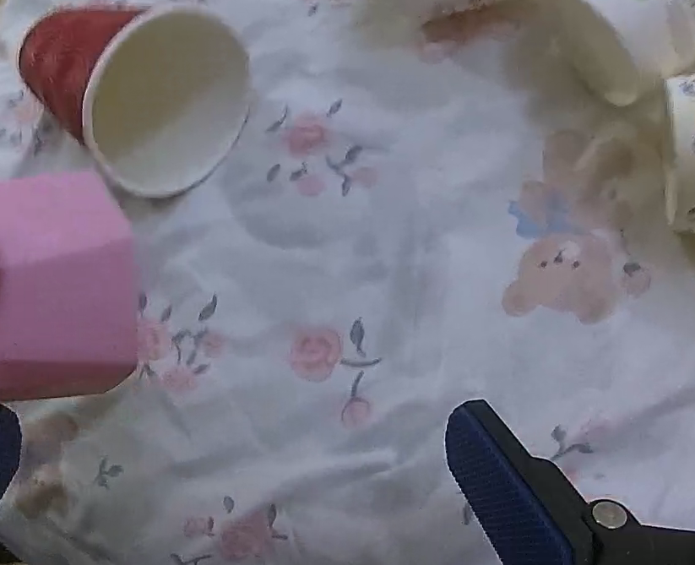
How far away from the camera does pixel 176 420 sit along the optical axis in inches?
8.39

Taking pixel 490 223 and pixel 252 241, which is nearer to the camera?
pixel 490 223

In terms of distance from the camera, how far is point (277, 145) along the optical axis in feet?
0.762

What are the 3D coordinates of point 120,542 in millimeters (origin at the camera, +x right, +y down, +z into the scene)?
(-98, 122, 201)

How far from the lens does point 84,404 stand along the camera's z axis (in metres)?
0.225

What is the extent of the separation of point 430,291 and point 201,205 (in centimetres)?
11.5

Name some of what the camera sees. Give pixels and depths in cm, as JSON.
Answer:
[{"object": "pink cup", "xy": [18, 306], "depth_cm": 10.3}]

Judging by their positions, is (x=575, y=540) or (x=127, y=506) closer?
(x=575, y=540)

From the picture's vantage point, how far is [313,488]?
189 millimetres

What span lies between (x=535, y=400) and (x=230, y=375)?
12.4 centimetres

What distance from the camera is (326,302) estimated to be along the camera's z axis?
21.1cm

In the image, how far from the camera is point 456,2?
0.191 meters

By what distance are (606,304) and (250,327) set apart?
0.473 feet

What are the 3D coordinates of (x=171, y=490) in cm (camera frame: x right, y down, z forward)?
(-7.1, 9.0, 20.1)

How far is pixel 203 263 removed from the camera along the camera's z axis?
0.756ft

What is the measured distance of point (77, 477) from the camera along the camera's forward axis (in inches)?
8.49

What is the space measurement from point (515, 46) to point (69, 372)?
0.689 feet

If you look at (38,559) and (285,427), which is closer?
(285,427)
